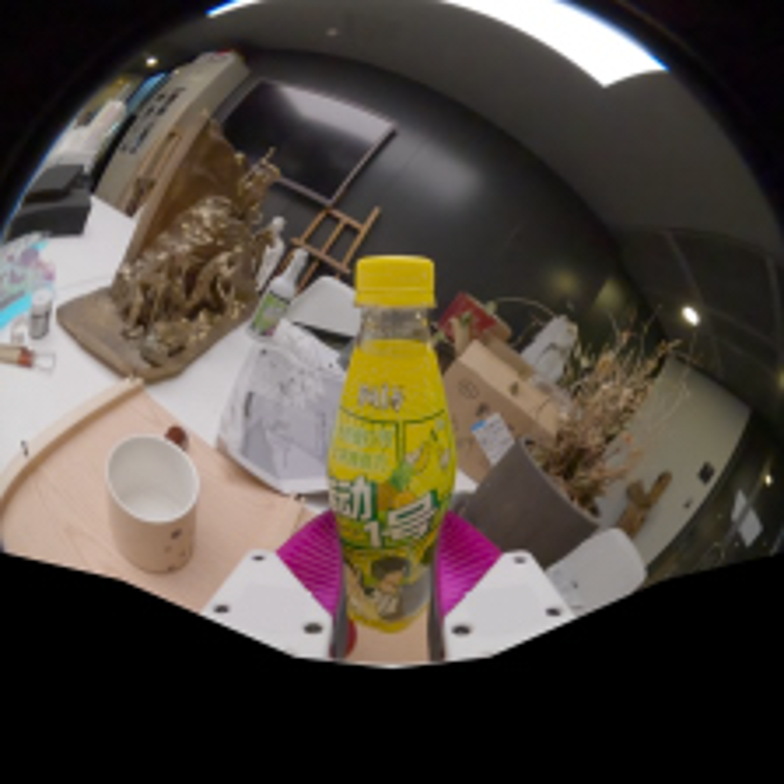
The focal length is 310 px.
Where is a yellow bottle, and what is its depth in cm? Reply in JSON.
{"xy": [393, 446], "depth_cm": 10.6}
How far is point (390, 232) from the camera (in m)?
2.135
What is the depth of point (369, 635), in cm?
24.9
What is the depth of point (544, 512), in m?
0.377
